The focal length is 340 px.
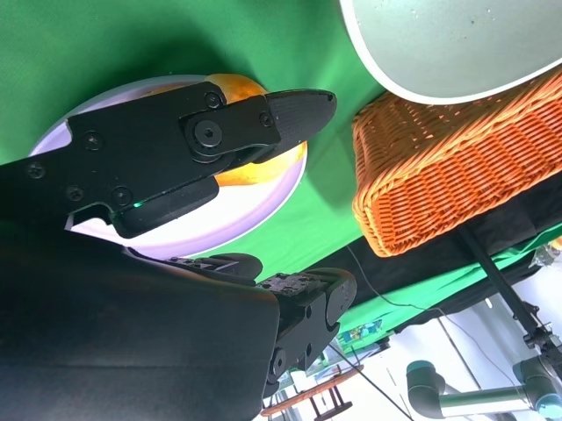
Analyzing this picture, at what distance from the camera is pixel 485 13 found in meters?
0.174

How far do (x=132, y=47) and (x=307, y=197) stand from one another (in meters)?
0.235

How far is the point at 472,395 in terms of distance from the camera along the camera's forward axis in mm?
1157

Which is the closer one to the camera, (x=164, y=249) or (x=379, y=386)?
(x=164, y=249)

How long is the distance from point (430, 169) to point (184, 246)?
0.271m

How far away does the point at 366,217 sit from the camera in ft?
0.887

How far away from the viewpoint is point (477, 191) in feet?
1.205

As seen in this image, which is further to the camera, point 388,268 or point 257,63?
point 388,268

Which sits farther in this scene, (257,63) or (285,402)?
(285,402)

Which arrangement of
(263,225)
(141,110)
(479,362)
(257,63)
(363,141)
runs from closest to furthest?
(141,110) → (257,63) → (363,141) → (263,225) → (479,362)

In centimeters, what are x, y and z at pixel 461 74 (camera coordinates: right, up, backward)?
(8.6, 6.6, -16.5)

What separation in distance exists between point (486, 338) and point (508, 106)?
1526 millimetres

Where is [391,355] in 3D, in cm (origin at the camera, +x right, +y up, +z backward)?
(54.2, -74.3, -172.7)

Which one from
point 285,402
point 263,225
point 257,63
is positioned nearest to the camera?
point 257,63

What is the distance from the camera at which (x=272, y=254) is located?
0.463 meters

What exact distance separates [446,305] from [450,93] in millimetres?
1023

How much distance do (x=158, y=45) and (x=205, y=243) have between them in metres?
0.175

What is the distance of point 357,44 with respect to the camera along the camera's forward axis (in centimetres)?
10.8

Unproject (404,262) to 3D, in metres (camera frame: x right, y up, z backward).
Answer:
(0.274, -0.121, -0.780)

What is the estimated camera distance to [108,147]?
0.070m

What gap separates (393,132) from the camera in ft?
0.832

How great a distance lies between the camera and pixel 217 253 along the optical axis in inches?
15.32

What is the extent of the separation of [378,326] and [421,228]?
2.002 ft
